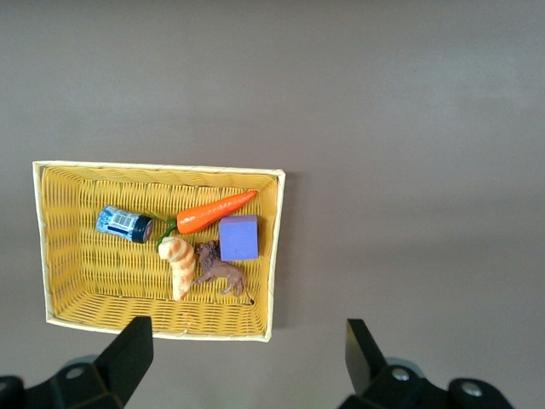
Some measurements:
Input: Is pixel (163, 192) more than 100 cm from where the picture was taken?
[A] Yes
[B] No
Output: [B]
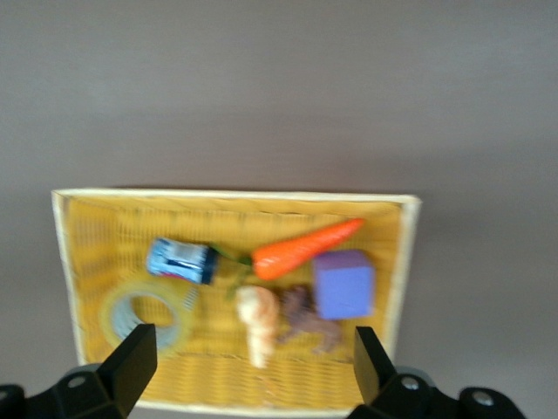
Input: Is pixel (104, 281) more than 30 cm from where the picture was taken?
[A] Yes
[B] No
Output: [A]
